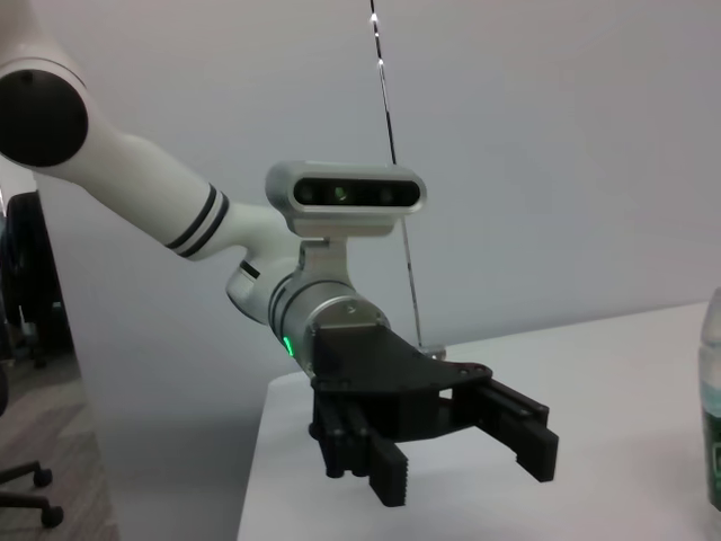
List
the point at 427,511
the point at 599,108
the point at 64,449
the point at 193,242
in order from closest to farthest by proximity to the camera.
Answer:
the point at 427,511
the point at 193,242
the point at 599,108
the point at 64,449

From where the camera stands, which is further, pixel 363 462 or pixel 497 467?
pixel 497 467

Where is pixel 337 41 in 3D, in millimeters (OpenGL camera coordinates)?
(-35, 263, -782)

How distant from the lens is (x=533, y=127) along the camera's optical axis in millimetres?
804

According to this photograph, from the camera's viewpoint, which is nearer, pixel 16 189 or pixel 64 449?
pixel 64 449

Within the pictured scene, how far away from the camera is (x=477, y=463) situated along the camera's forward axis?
0.50 metres

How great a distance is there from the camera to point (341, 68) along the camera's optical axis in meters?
0.79

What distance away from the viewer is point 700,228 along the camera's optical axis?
32.58 inches

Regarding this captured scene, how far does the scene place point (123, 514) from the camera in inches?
34.95

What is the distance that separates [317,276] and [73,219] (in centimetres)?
48.2

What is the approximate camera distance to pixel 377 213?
0.42m

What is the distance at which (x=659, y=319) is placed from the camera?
79.7 centimetres

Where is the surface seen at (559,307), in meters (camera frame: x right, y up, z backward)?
(0.236, -0.044, -0.845)

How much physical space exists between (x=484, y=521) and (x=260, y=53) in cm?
57.4

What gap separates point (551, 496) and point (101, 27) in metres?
0.68

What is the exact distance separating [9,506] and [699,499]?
177.2 centimetres

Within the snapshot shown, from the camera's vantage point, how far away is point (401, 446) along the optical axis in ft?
1.82

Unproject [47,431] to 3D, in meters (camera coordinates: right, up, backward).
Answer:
(-1.106, -0.551, -2.382)

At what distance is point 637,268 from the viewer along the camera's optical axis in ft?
2.74

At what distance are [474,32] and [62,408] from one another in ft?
7.77

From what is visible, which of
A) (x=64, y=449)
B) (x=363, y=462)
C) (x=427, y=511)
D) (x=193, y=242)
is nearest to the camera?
(x=363, y=462)

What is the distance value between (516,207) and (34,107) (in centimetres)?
55.4

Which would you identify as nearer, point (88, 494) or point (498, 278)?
point (498, 278)
